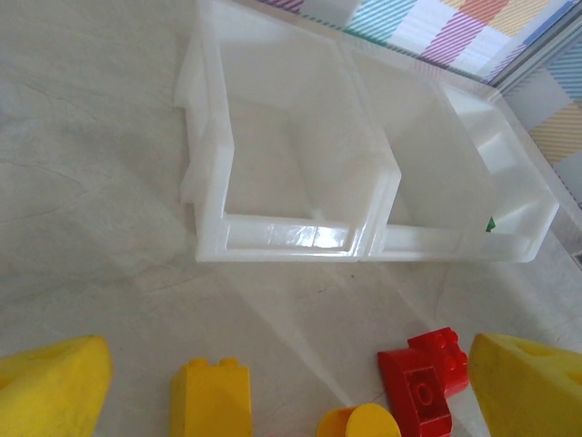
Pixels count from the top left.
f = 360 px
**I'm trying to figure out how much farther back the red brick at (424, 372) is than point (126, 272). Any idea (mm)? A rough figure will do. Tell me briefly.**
By about 39 mm.

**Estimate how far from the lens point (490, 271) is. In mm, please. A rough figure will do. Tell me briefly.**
Maybe 383 mm.

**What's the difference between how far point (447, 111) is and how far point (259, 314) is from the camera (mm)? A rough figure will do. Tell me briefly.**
About 110 mm.

